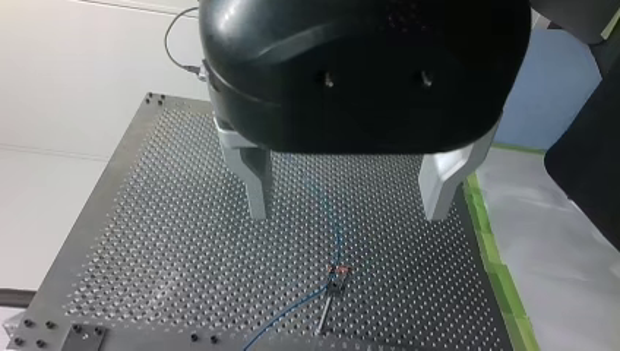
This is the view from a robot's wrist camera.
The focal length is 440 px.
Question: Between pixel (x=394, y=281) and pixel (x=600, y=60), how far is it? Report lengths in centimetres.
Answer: Estimated: 112.8 cm.

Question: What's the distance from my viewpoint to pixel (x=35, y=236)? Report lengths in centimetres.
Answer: Close to 157.3 cm.

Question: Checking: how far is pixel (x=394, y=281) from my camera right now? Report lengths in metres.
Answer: Close to 0.826 m.

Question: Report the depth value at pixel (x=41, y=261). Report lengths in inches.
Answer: Around 59.2 in.

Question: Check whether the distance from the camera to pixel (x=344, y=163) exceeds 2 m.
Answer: nope

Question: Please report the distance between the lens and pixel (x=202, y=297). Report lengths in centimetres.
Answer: Roughly 73.9 cm from the viewpoint.

